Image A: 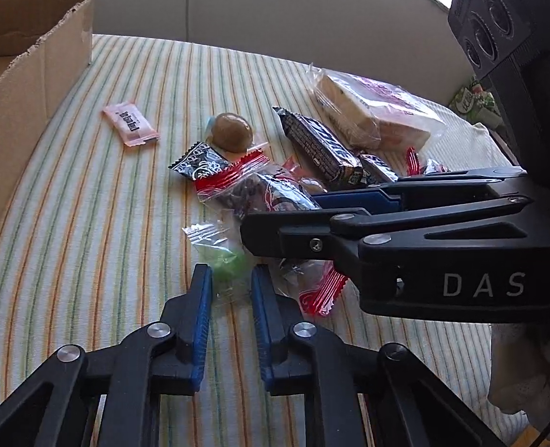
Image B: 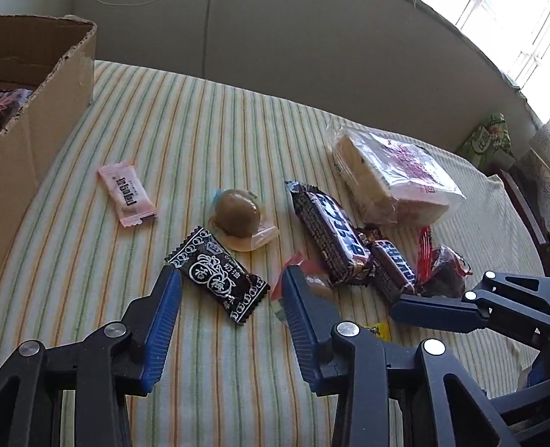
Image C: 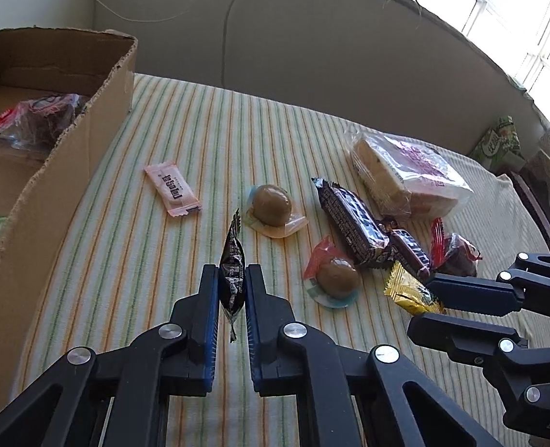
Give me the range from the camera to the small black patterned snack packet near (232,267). 5 inches
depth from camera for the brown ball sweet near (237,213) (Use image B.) 6 inches
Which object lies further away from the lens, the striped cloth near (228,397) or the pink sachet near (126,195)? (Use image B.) the pink sachet
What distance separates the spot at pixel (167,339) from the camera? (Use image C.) 3 inches
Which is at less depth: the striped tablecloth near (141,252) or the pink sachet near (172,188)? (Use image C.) the striped tablecloth
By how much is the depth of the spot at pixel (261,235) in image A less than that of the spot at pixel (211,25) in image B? 14 inches
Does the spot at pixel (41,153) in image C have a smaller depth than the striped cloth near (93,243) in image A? nope
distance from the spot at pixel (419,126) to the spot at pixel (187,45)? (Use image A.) 9 inches
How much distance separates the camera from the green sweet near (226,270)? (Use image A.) 5 inches
